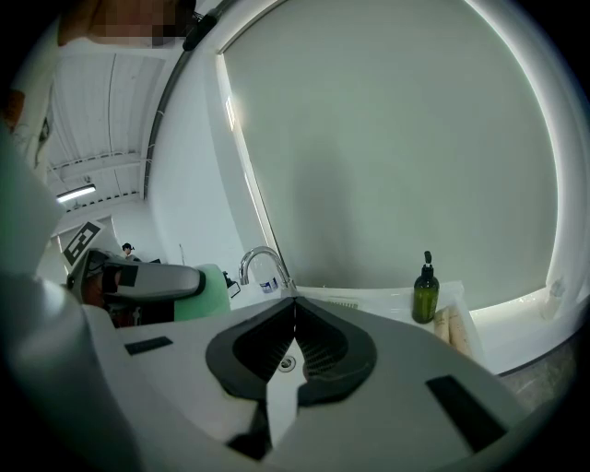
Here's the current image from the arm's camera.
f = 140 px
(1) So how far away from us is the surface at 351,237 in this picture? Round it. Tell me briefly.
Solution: From the lens, the surface at 351,237 is about 56 cm away.
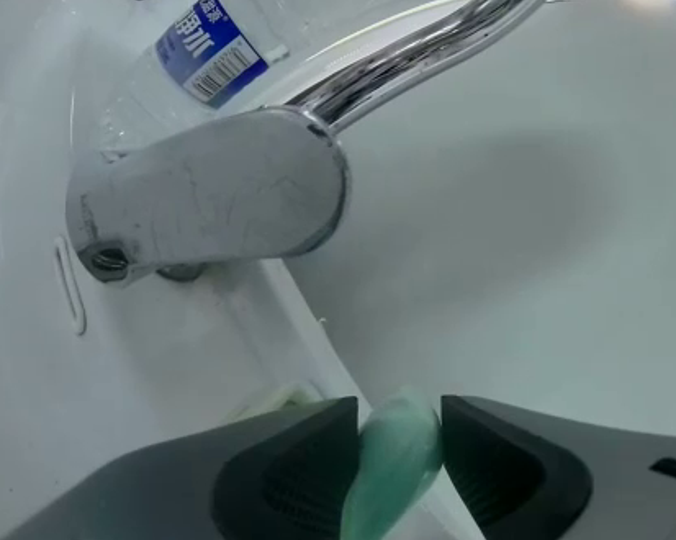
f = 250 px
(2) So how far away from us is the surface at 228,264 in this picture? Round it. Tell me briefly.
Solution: From the lens, the surface at 228,264 is about 16 cm away.
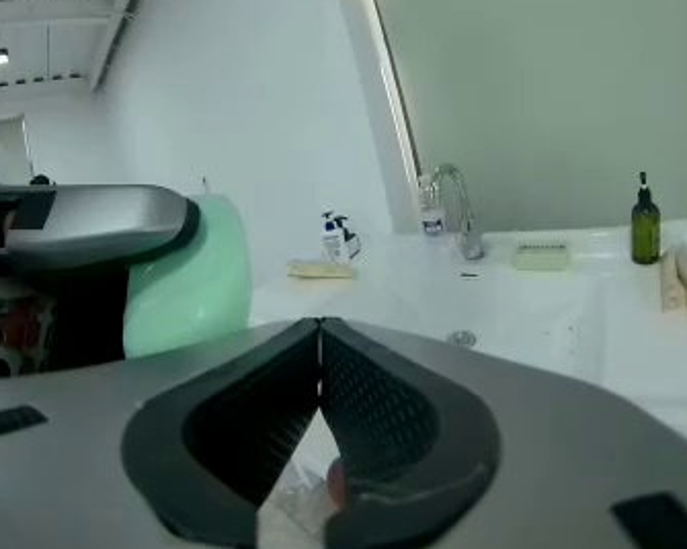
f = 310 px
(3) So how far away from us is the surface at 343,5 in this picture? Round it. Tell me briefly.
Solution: From the lens, the surface at 343,5 is about 70 cm away.
